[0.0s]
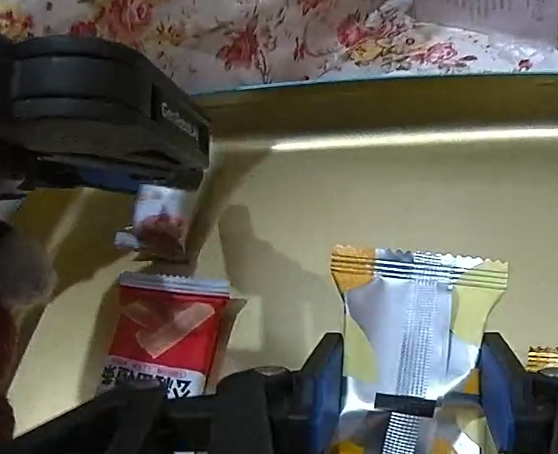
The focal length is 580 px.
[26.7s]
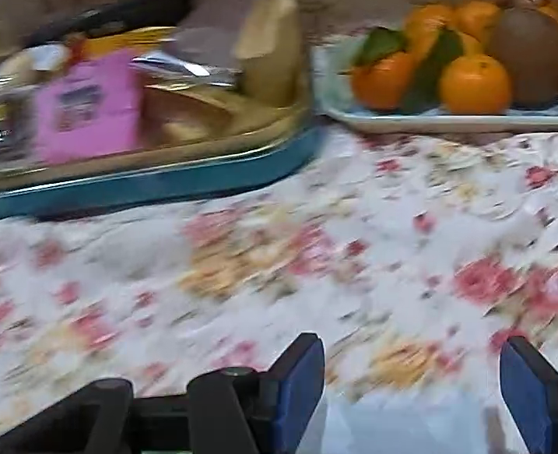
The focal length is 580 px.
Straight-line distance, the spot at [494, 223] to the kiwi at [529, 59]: 0.117 metres.
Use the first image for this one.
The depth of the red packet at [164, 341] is 0.214 metres.
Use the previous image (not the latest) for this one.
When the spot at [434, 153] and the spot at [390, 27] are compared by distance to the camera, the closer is the spot at [434, 153].
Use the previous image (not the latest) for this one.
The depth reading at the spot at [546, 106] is 0.238 metres.
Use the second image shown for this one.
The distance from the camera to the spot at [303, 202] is 0.281 metres.
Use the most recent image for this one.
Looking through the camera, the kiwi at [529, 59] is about 0.296 metres away.
